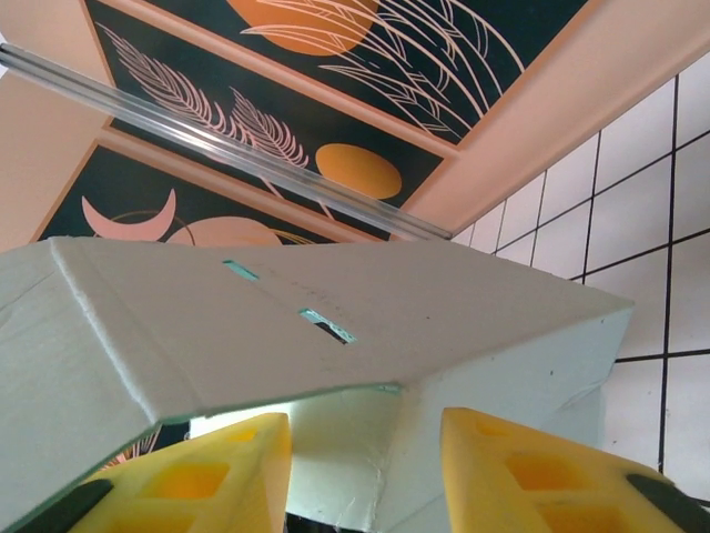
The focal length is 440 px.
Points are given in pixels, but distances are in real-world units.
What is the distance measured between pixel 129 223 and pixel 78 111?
0.254 metres

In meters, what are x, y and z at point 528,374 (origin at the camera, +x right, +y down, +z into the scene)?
(0.060, 0.036, 0.151)

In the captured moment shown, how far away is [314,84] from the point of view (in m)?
0.675

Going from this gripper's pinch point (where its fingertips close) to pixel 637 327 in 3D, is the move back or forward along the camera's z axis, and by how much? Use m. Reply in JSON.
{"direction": "forward", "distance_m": 0.282}

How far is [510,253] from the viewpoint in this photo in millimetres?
637

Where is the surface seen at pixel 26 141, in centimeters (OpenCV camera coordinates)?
(-62.0, -24.4, 81.9)

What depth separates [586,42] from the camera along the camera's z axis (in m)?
0.480

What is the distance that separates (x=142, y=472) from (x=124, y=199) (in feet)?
2.917

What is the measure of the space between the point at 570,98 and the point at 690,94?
0.500ft

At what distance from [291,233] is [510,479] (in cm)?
86.3

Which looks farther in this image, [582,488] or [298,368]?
[298,368]

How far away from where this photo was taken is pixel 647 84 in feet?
1.588

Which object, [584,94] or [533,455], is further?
[584,94]

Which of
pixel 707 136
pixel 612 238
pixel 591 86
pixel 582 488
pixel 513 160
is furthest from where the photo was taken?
pixel 513 160

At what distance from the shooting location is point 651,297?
1.217 ft

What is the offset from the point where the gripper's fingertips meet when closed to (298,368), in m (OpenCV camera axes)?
(-0.013, -0.016, -0.008)

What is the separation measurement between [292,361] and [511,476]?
4.4 centimetres

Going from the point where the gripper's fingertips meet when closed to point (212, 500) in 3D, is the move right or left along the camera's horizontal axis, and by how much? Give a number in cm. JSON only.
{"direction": "left", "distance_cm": 2.1}

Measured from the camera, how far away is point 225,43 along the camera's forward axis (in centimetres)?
65.2

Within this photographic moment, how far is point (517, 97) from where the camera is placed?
577 millimetres

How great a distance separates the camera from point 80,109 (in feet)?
2.810

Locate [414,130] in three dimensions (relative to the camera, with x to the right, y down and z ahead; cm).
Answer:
(9.6, -22.5, 70.1)

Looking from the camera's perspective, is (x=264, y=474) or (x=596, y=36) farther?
(x=596, y=36)

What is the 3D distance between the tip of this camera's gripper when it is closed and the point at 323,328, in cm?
2.7

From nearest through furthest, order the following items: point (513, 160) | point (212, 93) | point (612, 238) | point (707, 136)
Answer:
point (707, 136)
point (612, 238)
point (513, 160)
point (212, 93)

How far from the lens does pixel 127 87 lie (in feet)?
2.738

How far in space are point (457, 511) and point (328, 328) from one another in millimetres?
49
